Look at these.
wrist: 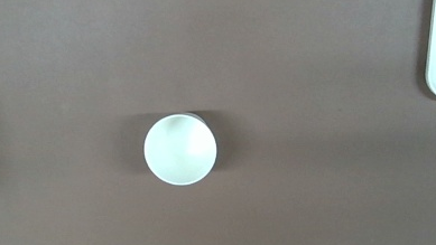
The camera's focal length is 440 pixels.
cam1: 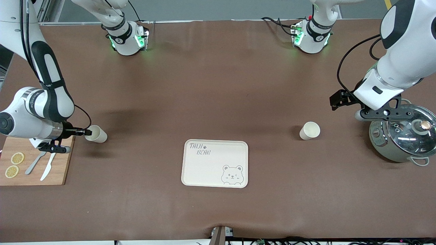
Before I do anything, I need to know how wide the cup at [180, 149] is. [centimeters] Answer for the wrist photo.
~7.9 centimeters
